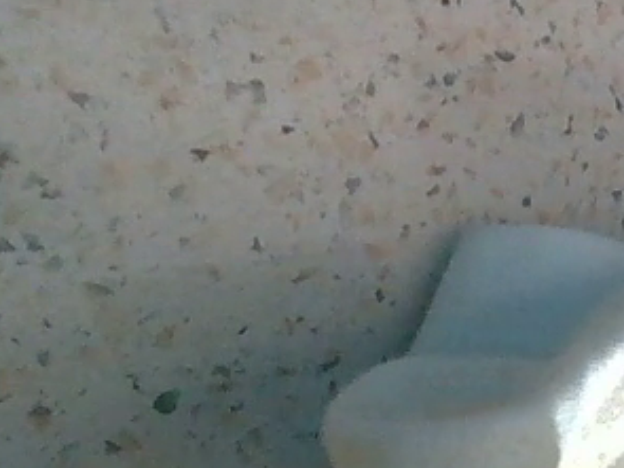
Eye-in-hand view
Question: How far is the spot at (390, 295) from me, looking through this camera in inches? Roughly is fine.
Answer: 5

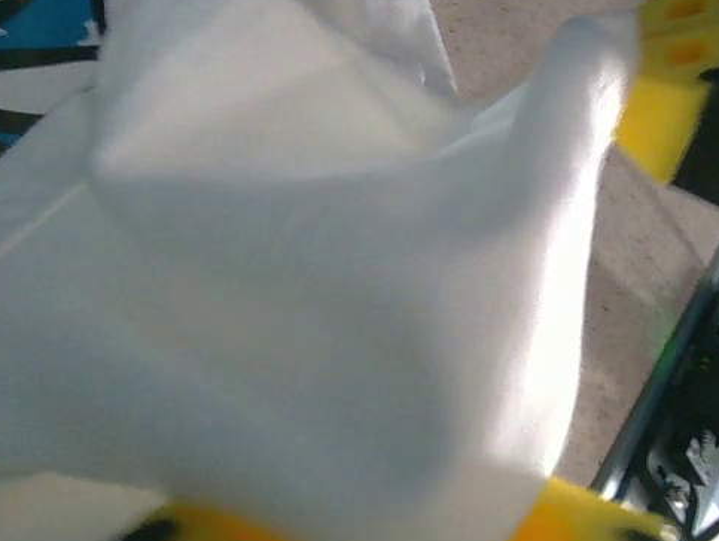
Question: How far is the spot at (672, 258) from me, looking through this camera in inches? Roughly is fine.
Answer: 17

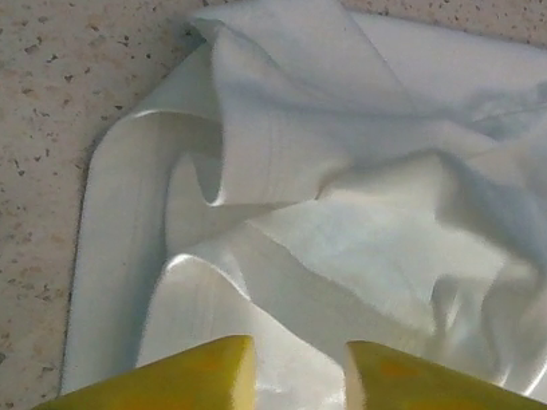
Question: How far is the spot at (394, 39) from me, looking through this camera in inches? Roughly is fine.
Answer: 9

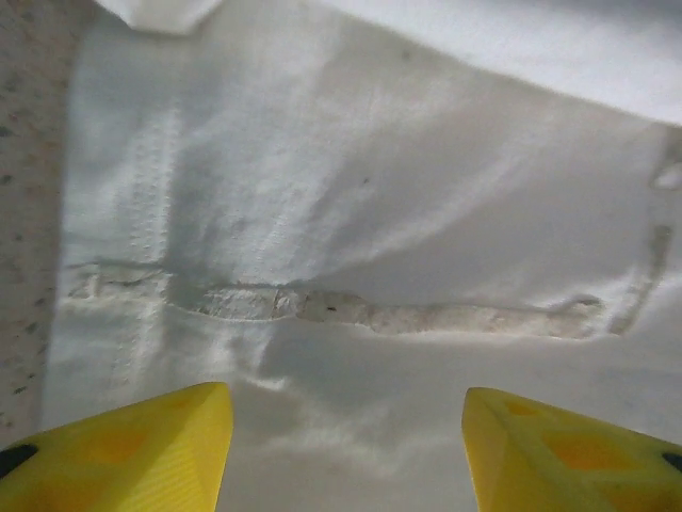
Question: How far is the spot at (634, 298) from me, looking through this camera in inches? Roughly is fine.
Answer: 6

